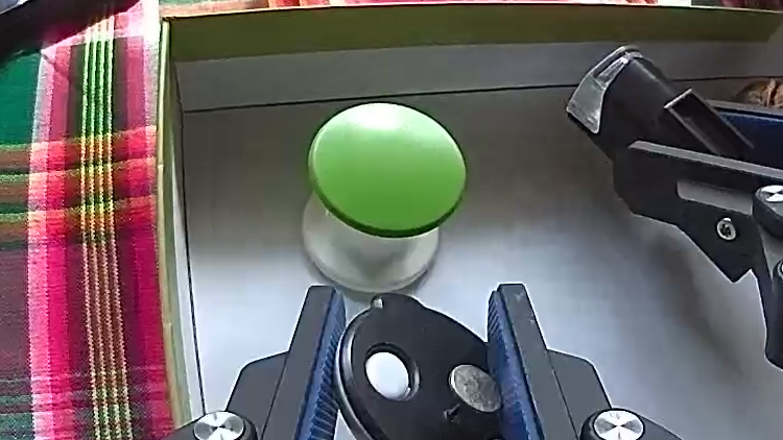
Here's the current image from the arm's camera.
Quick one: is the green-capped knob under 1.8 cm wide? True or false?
false
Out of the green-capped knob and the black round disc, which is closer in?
the black round disc
